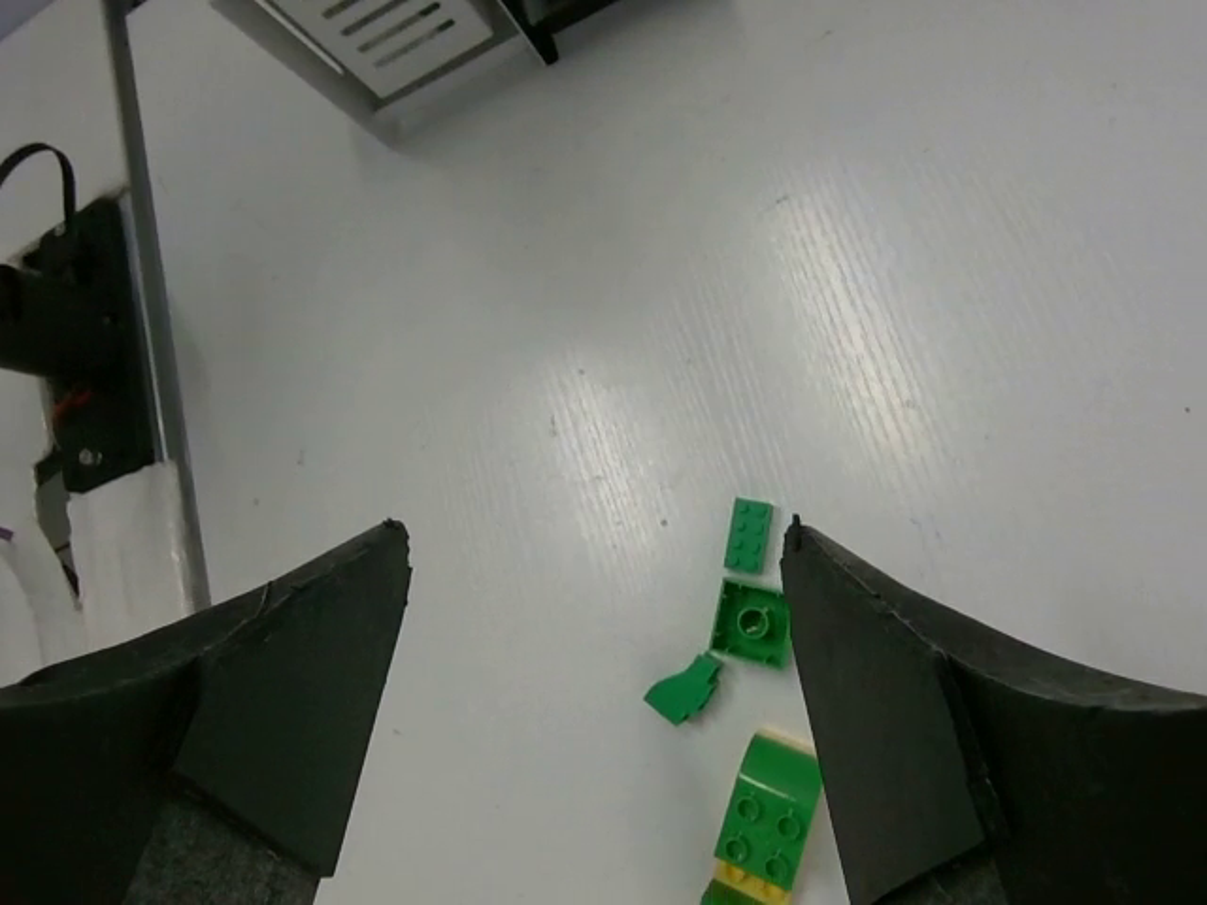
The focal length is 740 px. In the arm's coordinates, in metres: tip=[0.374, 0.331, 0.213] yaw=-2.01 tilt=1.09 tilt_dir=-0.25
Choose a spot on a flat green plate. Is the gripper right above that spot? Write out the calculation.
Flat green plate: pixel (753, 534)
Where the gripper would land: (753, 565)
Error right in the picture ~ 0.000 m
Error up in the picture ~ 0.013 m
Picture right, in the arm's axes = (cos(yaw), sin(yaw)) = (cos(-2.01), sin(-2.01)) = (-0.425, -0.905)
Picture up, in the arm's axes = (-sin(yaw), cos(yaw)) = (0.905, -0.425)
Move = error right * picture right + error up * picture up = 0.000 * (-0.425, -0.905) + 0.013 * (0.905, -0.425) = (0.012, -0.006) m
New position = tip + move = (0.374, 0.331) + (0.012, -0.006) = (0.386, 0.325) m
Length of the move = sqrt(0.012**2 + (-0.006)**2) = 0.013 m
Lined up (within 0.02 m)? 0.013 < 0.02, so yes
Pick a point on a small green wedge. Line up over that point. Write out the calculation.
Small green wedge: pixel (683, 692)
Where the gripper would land: (753, 565)
Error right in the picture ~ -0.031 m
Error up in the picture ~ -0.054 m
Picture right, in the arm's axes = (cos(yaw), sin(yaw)) = (cos(-2.01), sin(-2.01)) = (-0.425, -0.905)
Picture up, in the arm's axes = (-sin(yaw), cos(yaw)) = (0.905, -0.425)
Move = error right * picture right + error up * picture up = -0.031 * (-0.425, -0.905) + (-0.054) * (0.905, -0.425) = (-0.036, 0.051) m
New position = tip + move = (0.374, 0.331) + (-0.036, 0.051) = (0.338, 0.382) m
Length of the move = sqrt((-0.036)**2 + 0.051**2) = 0.062 m
Lined up before moving (within 0.02 m)? 0.062 >= 0.02, so no
